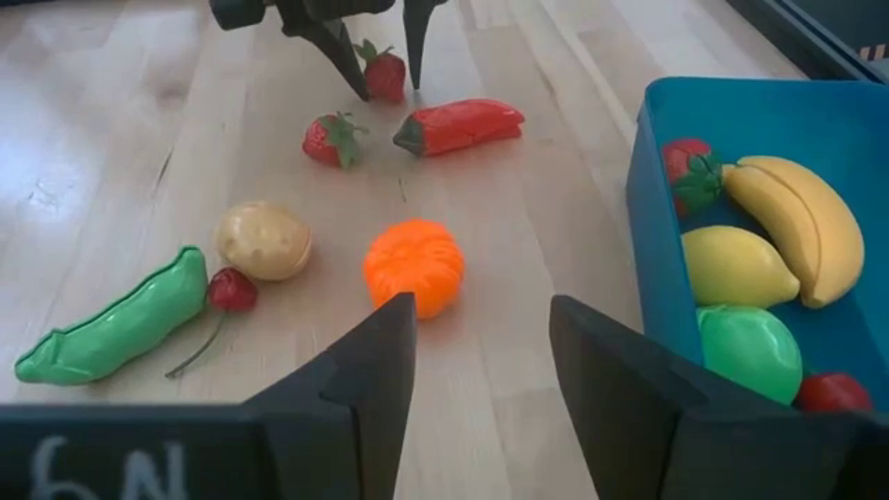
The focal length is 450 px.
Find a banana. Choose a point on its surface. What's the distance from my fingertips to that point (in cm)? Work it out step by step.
Where the fingertips would meet: pixel (485, 323), depth ≈ 10.9 cm
Banana: pixel (798, 221), depth ≈ 22.7 cm
Ahead = object depth − fingertip depth = 22.7 − 10.9 = 11.8 cm
Right of the fingertips ≈ 17.2 cm
Down from the fingertips ≈ -3.1 cm
Straight-line distance = √(ahead² + right² + down²) = √(11.8² + 17.2² + (-3.1)²) = 21.1 cm
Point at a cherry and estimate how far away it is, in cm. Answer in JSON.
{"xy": [234, 289], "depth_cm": 23.5}
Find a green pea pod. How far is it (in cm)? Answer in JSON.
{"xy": [113, 334], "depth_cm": 21.5}
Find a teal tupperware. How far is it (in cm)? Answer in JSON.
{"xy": [653, 209], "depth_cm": 21.2}
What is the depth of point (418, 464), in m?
0.20
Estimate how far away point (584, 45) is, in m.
0.38
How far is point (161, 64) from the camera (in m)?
0.40
